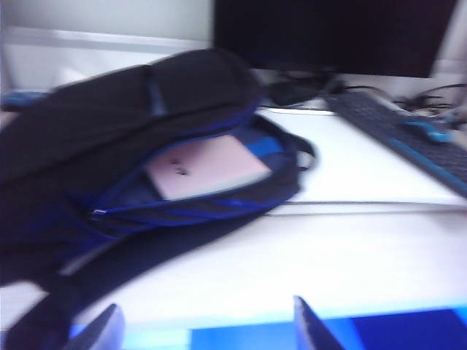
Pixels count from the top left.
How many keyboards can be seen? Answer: One
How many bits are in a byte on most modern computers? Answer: Eight
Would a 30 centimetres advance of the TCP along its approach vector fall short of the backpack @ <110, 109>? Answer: yes
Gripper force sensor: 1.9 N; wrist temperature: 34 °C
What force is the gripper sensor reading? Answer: 1.9 N
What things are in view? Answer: An open dark bag, a pale pink book, a keyboard, a black screen, cables and a white desk
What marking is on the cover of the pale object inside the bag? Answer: It has a small dark marking near one side of its plain cover.
